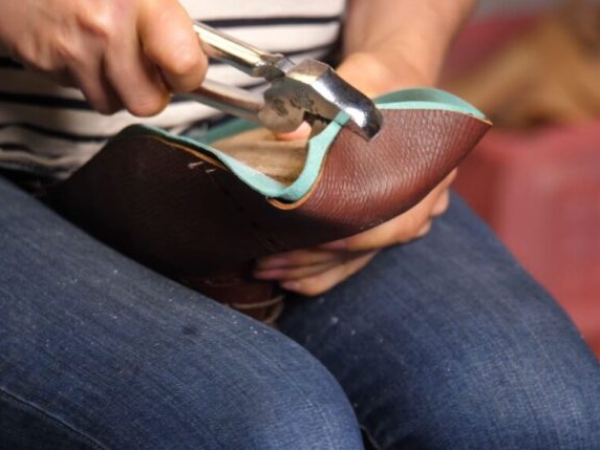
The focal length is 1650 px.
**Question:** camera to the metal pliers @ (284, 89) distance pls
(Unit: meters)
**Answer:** About 0.970m from the camera.

